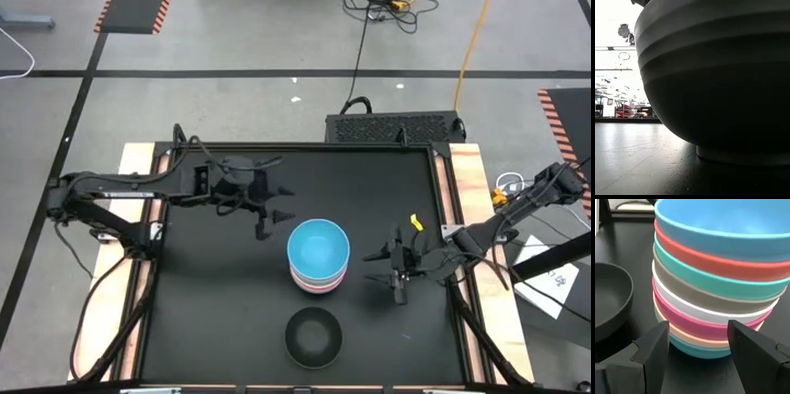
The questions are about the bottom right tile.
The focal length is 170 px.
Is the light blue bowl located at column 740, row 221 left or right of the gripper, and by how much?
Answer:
Right 7 cm
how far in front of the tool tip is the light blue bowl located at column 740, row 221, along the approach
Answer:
15 cm
